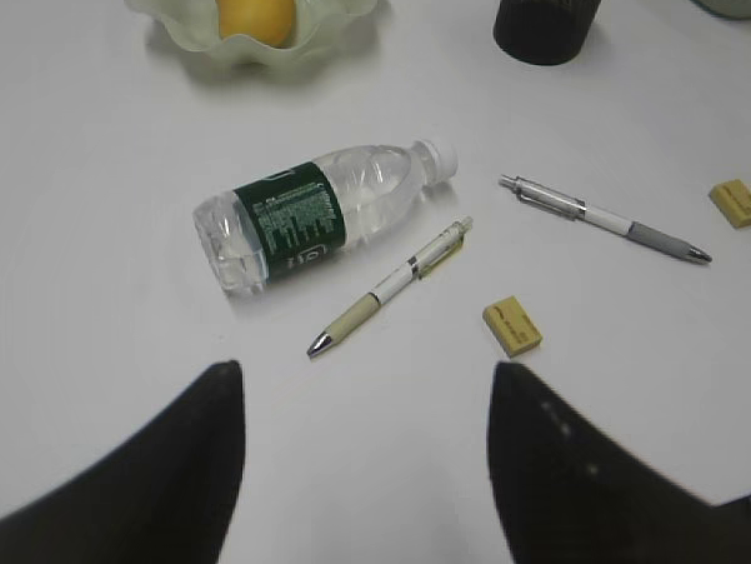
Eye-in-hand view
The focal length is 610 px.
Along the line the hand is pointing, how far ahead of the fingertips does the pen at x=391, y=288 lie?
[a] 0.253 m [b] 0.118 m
[a] 0.253 m
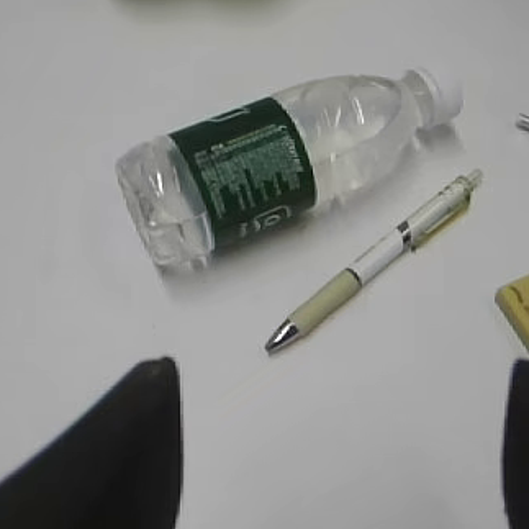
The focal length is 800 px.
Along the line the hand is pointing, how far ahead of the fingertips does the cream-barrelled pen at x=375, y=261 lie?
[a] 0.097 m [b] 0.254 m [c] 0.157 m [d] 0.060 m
[b] 0.254 m
